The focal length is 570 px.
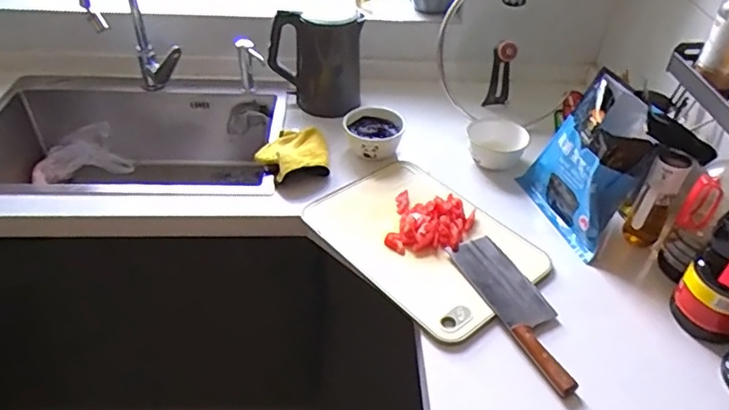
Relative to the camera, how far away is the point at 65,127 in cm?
141.7

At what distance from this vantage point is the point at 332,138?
1.254 m

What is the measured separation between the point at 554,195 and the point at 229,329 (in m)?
0.864

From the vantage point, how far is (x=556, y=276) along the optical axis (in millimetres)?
949

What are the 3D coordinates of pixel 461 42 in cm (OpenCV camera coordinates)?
(22.5, -37.9, 131.4)

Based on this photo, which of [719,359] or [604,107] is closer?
[719,359]

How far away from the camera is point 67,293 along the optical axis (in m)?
1.265

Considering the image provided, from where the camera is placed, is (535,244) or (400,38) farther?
(400,38)

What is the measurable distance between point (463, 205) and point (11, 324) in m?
1.020

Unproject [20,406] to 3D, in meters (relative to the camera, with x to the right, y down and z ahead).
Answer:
(-0.862, 0.506, 1.452)

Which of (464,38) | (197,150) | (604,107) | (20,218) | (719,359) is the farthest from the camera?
(197,150)

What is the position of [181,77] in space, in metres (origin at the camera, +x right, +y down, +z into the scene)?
(-0.452, -0.317, 1.414)

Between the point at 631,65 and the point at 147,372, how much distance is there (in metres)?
1.440

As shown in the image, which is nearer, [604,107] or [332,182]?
[604,107]

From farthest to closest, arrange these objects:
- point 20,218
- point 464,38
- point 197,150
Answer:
1. point 197,150
2. point 464,38
3. point 20,218

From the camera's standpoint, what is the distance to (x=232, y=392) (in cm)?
154.0

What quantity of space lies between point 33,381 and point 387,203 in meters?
1.011

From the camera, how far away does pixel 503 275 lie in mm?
932

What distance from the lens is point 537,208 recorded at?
1.074m

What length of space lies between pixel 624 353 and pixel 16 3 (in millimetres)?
1559

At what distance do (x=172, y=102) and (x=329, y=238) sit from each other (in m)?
0.627

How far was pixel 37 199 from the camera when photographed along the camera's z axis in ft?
3.527

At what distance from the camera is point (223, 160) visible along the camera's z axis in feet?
4.842
